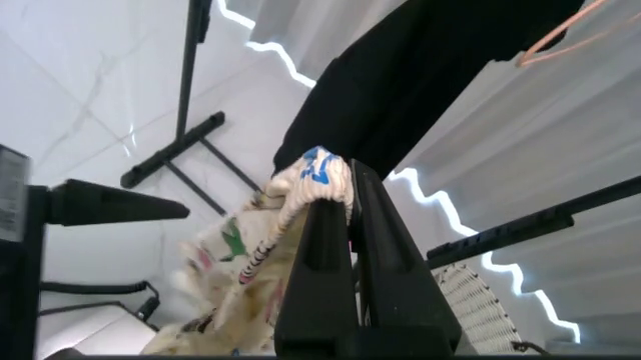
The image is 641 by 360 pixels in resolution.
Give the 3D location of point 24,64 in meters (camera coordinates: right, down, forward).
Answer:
(-0.874, -0.346, 0.956)

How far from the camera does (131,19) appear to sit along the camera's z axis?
116.2 cm

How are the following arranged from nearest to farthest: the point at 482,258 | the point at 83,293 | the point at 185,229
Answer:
1. the point at 83,293
2. the point at 185,229
3. the point at 482,258

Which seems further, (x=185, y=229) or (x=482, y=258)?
(x=482, y=258)

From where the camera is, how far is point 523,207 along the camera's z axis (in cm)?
113.9

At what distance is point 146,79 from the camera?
1.094 meters

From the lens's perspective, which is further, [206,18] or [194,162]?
[194,162]

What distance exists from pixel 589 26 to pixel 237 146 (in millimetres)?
1020

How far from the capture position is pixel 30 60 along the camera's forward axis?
968 mm

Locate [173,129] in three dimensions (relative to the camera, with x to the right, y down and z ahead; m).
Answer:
(-0.471, -0.167, 1.058)

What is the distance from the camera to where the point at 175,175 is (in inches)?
39.33

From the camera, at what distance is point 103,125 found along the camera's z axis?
974 mm

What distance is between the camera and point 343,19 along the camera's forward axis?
42.40 inches

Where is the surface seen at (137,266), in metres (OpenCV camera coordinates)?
(-0.477, 0.227, 0.852)

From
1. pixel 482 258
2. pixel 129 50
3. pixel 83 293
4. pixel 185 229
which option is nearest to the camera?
pixel 83 293

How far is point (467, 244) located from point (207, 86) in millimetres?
1000

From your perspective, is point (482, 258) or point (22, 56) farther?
point (482, 258)

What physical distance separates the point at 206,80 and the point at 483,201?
112.3 centimetres

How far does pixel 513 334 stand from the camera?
704 millimetres

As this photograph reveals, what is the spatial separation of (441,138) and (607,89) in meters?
0.454

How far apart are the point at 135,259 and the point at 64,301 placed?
169 mm

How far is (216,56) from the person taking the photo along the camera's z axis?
4.085 feet

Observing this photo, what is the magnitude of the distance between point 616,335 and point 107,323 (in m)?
1.629
